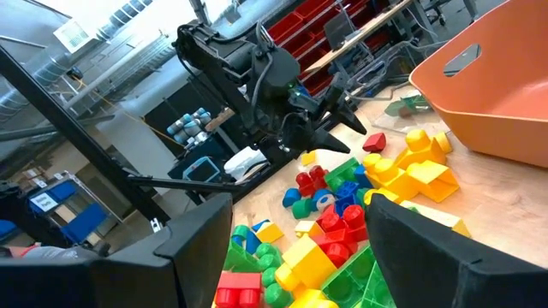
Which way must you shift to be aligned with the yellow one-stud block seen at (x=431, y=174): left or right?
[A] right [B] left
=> A
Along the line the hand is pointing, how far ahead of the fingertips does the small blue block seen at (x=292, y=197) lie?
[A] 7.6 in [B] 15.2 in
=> B
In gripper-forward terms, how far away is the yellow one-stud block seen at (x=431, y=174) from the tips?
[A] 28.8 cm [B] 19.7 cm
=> B
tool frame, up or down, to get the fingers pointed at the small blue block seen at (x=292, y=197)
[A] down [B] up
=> A
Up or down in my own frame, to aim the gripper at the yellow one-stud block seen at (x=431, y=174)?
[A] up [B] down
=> B
